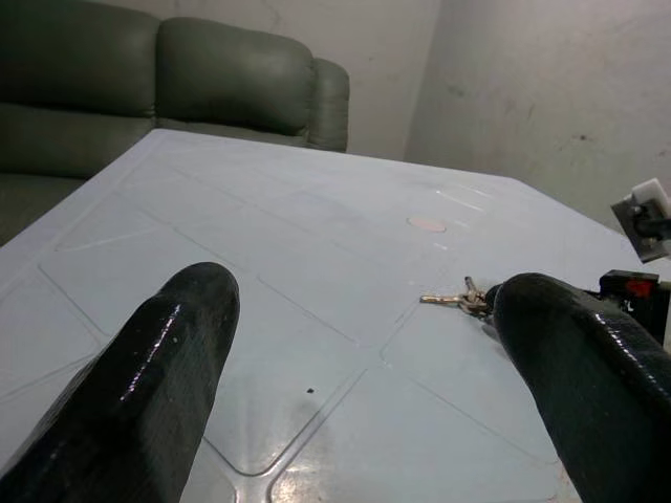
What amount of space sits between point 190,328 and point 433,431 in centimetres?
18.1

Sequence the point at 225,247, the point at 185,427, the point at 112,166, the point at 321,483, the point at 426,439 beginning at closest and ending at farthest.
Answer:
the point at 185,427
the point at 321,483
the point at 426,439
the point at 225,247
the point at 112,166

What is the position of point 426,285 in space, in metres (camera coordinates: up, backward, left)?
(-0.031, -0.375, -0.076)

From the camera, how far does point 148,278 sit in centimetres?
30.3

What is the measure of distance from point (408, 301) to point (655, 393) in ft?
0.927

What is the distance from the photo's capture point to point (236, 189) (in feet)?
1.754

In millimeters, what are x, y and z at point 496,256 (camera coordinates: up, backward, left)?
(-7, -482, -177)

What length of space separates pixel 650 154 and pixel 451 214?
567 mm

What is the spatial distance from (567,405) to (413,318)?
242mm

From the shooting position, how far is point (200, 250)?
0.358m

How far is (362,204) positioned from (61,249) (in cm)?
35.2

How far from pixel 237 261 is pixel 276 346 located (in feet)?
0.382

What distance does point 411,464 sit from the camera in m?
0.196

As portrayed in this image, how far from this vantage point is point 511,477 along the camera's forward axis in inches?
7.86

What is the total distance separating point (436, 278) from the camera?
1.290 ft

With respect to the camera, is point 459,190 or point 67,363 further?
point 459,190

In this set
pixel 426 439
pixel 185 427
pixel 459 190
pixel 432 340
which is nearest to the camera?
pixel 185 427

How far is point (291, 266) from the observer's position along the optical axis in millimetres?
361

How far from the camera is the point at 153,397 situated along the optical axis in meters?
0.060

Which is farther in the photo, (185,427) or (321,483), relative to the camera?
(321,483)

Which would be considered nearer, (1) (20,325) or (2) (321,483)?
(2) (321,483)

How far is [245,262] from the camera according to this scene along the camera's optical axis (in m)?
0.354

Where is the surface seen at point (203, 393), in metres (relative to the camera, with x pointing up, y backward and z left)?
(-0.027, -0.081, 0.026)
